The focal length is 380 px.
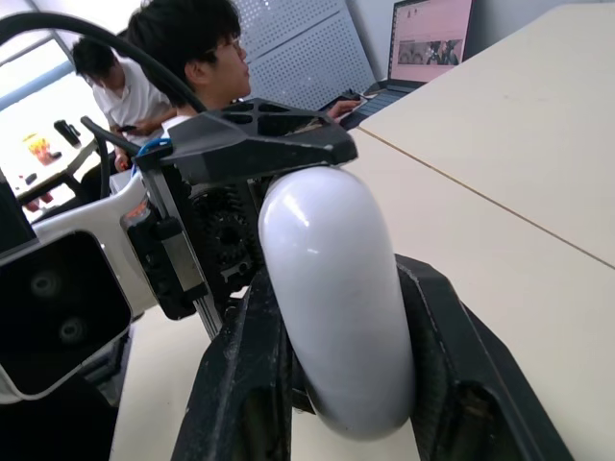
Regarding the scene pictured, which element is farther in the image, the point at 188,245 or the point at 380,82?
the point at 380,82

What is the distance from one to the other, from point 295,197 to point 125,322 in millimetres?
108

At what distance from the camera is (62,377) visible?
0.13 metres

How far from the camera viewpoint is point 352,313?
0.06 m

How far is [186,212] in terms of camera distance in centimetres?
12.6

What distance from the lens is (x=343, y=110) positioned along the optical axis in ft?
3.73

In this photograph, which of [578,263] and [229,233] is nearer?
[229,233]

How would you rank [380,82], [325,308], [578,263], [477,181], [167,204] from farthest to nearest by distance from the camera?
[380,82]
[477,181]
[578,263]
[167,204]
[325,308]

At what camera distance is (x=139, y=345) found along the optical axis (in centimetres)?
41.8

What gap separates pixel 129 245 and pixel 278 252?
9.2cm

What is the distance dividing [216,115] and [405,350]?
0.09m

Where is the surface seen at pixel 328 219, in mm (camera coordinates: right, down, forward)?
(3, -2, 61)

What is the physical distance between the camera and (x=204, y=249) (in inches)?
5.14

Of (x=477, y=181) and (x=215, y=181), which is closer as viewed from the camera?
(x=215, y=181)

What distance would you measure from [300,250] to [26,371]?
4.64 inches

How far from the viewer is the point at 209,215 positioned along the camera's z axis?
13.1 centimetres

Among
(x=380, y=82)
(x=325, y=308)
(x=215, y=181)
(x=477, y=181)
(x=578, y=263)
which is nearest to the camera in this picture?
(x=325, y=308)

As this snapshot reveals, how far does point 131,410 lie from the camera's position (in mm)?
347

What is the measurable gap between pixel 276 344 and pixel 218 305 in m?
0.08

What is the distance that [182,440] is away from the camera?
0.173ft

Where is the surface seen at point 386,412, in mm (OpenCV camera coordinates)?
(14, 32, 64)

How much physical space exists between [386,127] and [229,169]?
52.4 cm

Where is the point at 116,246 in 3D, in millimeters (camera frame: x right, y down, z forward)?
(-70, 6, 133)
